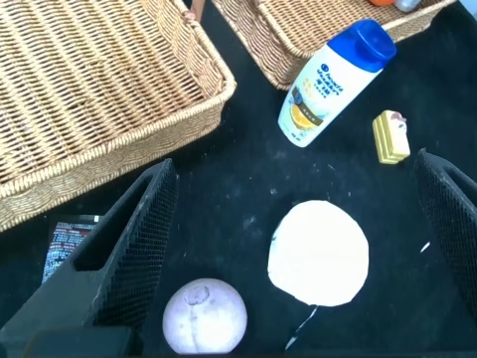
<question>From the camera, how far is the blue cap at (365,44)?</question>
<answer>26.5 centimetres</answer>
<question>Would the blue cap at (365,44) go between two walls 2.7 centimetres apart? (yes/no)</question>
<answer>no</answer>
